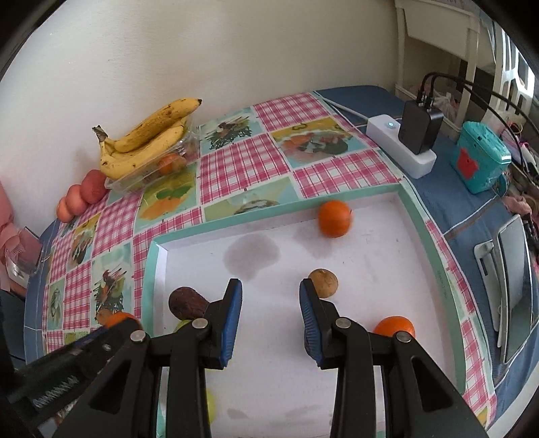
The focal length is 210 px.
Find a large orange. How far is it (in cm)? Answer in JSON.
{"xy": [334, 213], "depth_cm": 17.7}
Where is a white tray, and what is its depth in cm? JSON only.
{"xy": [272, 389], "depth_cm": 14.1}
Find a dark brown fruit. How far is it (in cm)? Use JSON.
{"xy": [186, 303], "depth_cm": 16.2}
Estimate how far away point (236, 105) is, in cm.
37.6
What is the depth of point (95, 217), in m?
0.324
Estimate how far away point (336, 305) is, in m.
0.168
